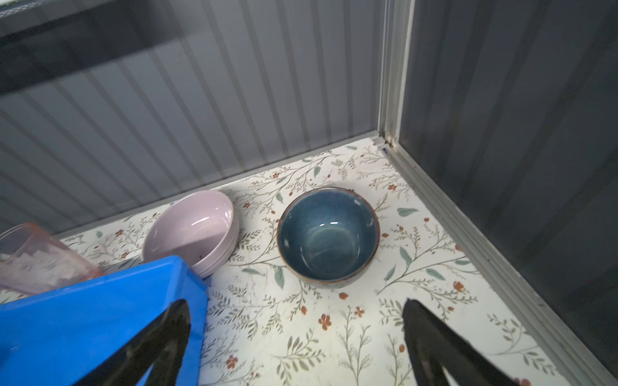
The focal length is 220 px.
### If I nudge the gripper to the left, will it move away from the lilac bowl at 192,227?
no

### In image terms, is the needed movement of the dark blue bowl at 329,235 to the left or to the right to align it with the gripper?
left

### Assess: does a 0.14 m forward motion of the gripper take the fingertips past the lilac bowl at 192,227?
no

